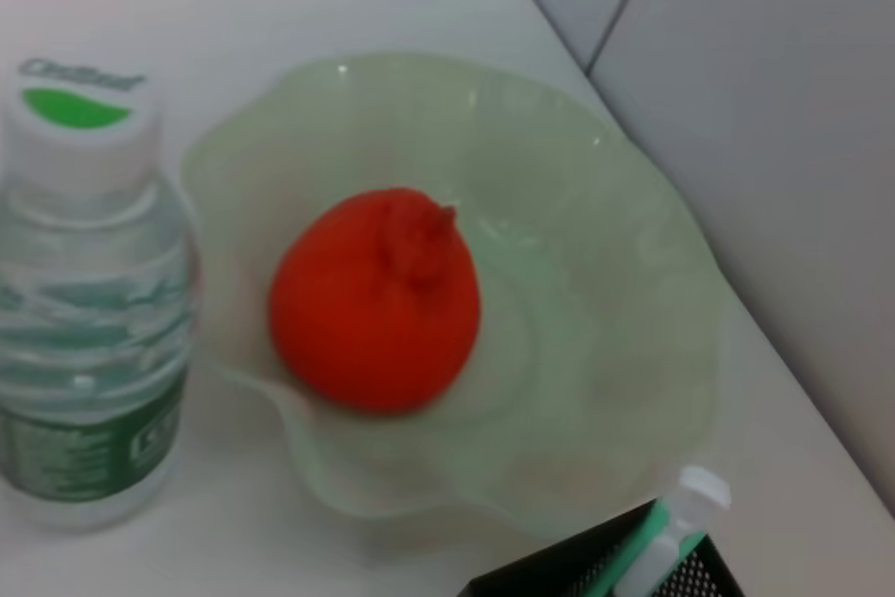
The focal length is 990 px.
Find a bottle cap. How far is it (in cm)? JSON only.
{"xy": [77, 120], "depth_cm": 20.6}
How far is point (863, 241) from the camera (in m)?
0.425
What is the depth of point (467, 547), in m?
0.366
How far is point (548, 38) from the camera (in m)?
0.559
